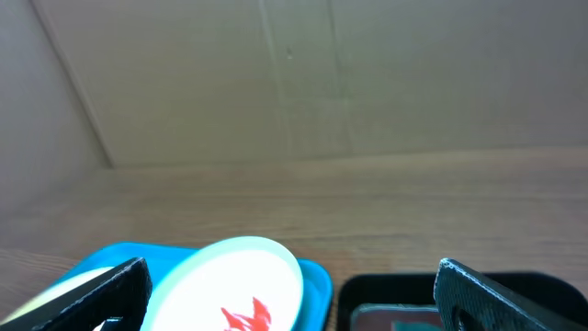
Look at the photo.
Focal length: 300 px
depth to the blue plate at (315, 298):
12.7 inches
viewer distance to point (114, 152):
38.0 inches
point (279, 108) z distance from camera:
26.6 inches
